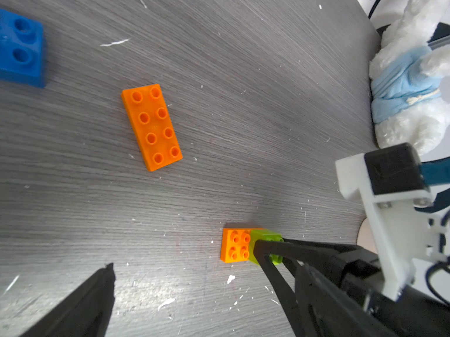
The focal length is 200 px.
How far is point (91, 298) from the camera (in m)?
0.079
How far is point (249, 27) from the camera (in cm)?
24.4
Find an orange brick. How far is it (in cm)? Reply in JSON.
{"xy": [143, 100], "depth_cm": 15.9}
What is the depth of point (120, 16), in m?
0.161
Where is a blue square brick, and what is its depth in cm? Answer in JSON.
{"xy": [2, 53], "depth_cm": 10.9}
